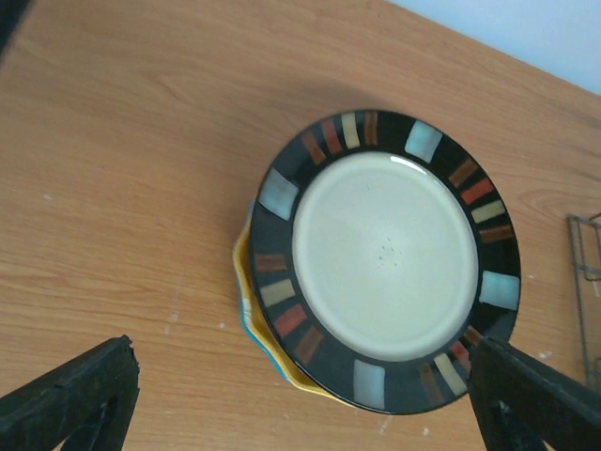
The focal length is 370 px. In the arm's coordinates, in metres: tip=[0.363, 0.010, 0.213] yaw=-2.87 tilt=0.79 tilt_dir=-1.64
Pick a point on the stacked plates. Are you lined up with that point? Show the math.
Stacked plates: pixel (385, 254)
Spot straight below the gripper: (219, 348)
Gap right in the image ≈ 0.116 m
Gap up in the image ≈ 0.068 m
Image right, in the arm's axes = (cos(yaw), sin(yaw)) = (cos(-2.87), sin(-2.87)) = (-0.963, -0.268)
Image up, in the arm's axes = (-sin(yaw), cos(yaw)) = (0.268, -0.963)
Move = gap right * image right + gap up * image up = 0.116 * (-0.963, -0.268) + 0.068 * (0.268, -0.963) = (-0.093, -0.097) m
Target = tip + move = (0.363, 0.010) + (-0.093, -0.097) = (0.270, -0.087) m
Distance to move = sqrt((-0.093)^2 + (-0.097)^2) = 0.134 m
Lined up (within 0.02 m)? 0.134 >= 0.02, so no
